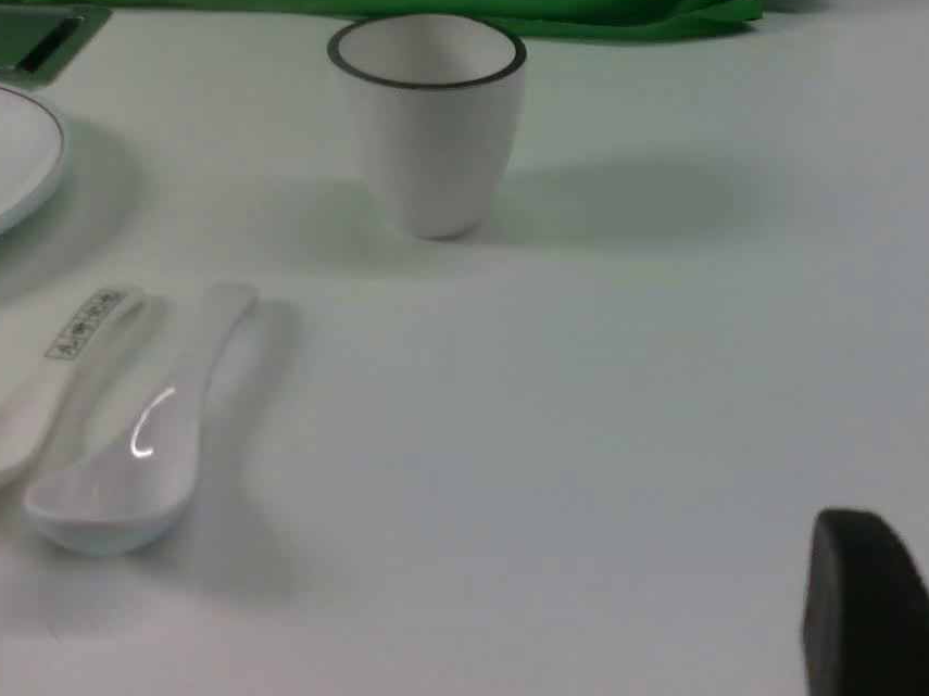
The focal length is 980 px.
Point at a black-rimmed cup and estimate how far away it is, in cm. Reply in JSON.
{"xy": [429, 67], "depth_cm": 42.7}
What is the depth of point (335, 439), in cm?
32.8
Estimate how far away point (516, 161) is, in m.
0.49
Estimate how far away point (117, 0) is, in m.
0.60
